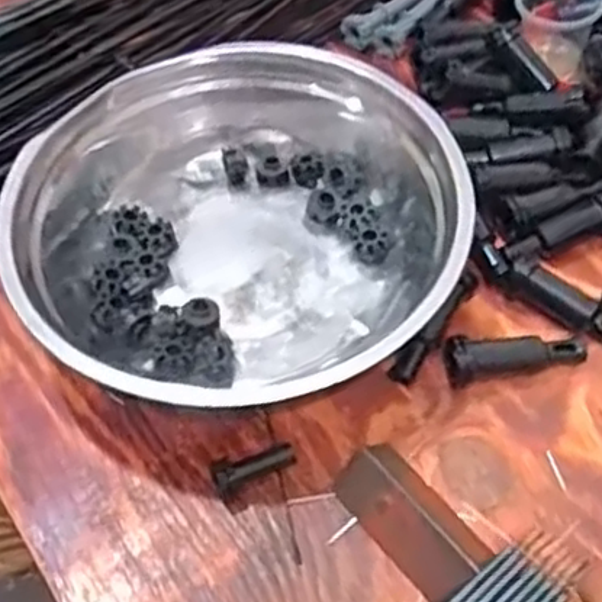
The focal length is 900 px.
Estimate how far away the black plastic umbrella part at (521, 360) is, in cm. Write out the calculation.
Opposite edges: (446, 368), (582, 342)
True size ≈ 6.7 cm
Size in pixels = √((582 - 446)² + (368 - 342)²) = 138 px
Distance from the camera = focal length · true size / size in pixels = 900 · 6.7 / 138 = 43.7 cm
